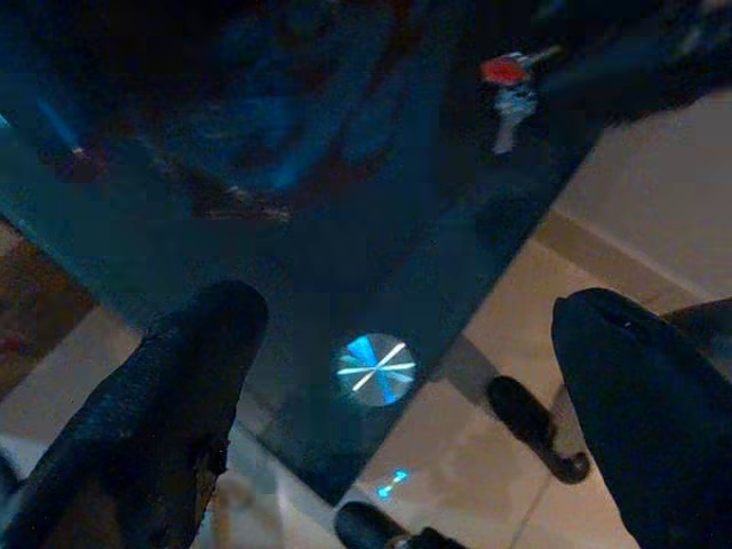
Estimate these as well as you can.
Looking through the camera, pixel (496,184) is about 227 millimetres away.
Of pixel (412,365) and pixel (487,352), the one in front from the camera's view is pixel (412,365).
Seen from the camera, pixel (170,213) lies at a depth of 219 millimetres.
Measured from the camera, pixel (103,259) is 210 millimetres away.
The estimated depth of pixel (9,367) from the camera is 728 millimetres.
